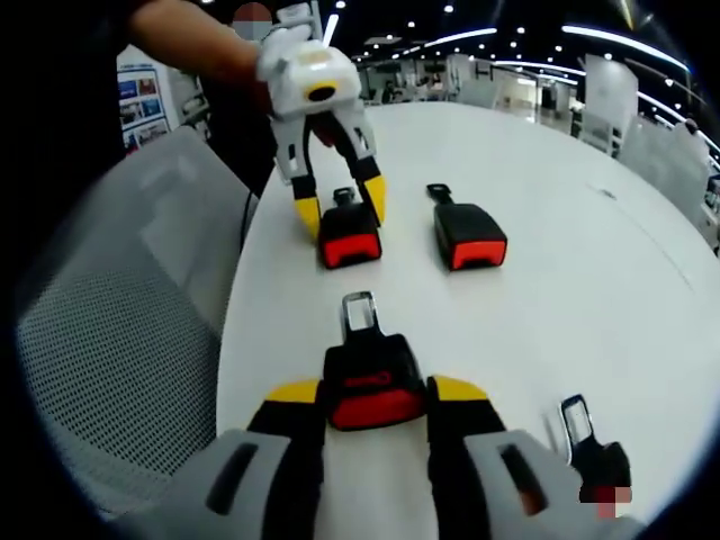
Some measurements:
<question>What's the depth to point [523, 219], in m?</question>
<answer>0.222 meters from the camera.</answer>
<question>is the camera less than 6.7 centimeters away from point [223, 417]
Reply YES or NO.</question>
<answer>NO</answer>
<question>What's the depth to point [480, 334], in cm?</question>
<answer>Point [480, 334] sits about 14.1 centimeters away.</answer>
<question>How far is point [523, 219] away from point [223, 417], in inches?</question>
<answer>roughly 13.1 inches</answer>
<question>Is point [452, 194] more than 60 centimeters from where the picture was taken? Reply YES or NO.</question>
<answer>NO</answer>
